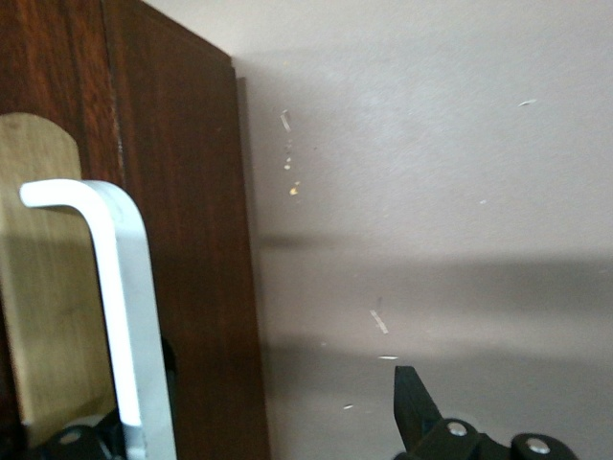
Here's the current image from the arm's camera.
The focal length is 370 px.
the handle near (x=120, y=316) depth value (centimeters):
10.7
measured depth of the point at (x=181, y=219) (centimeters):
18.6
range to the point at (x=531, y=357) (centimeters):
20.7
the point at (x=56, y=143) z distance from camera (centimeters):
12.6
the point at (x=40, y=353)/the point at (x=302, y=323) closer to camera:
point at (x=40, y=353)
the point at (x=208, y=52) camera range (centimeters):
21.7
